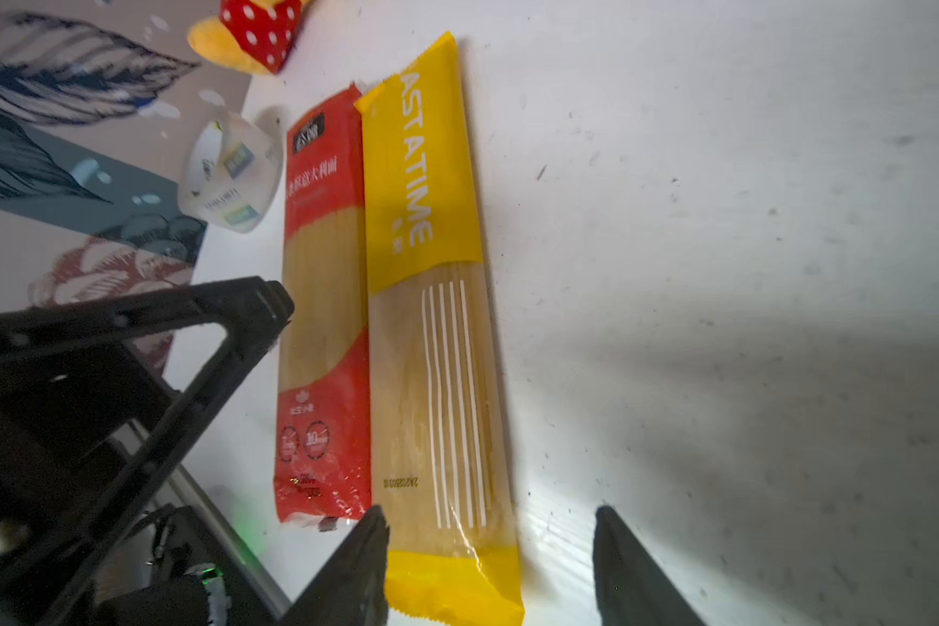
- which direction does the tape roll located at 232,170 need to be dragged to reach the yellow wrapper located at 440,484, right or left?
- Right
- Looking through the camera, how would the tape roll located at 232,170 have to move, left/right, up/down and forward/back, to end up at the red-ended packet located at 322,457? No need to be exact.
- Right: 135 mm, down: 203 mm, back: 113 mm
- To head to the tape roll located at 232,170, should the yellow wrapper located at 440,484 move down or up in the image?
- Up
